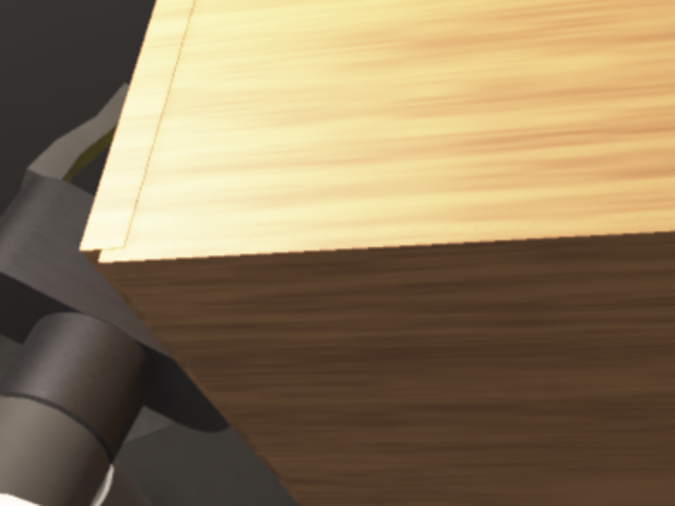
(1) Checking: how far is the spot at pixel (653, 444) from my camera right now?
Options: 35.9 centimetres | 22.6 centimetres
Solution: 35.9 centimetres
(2) Give the depth of the spot at pixel (551, 474) relative to the camera.
Options: 60.8 centimetres | 38.6 centimetres
Solution: 38.6 centimetres
(3) Please estimate how far the spot at pixel (670, 190) lies from the spot at pixel (653, 444).
Options: 10.7 centimetres | 17.9 centimetres | 6.4 centimetres
Solution: 10.7 centimetres
(4) How far does the spot at pixel (353, 11) lie from the point of view of this shot?
Options: 23.7 centimetres | 34.0 centimetres
Solution: 34.0 centimetres
(5) For this photo, is the spot at pixel (536, 44) or the spot at pixel (159, 418) closer to the camera?
Options: the spot at pixel (159, 418) | the spot at pixel (536, 44)
Solution: the spot at pixel (536, 44)
(6) Distance of the spot at pixel (670, 190) from camera < 40 centimetres?
Options: Yes | No
Solution: Yes
(7) Please determine how far apart the spot at pixel (353, 11) and the spot at pixel (536, 44) are.
Options: 19.1 centimetres | 5.3 centimetres | 8.1 centimetres | 12.4 centimetres
Solution: 5.3 centimetres
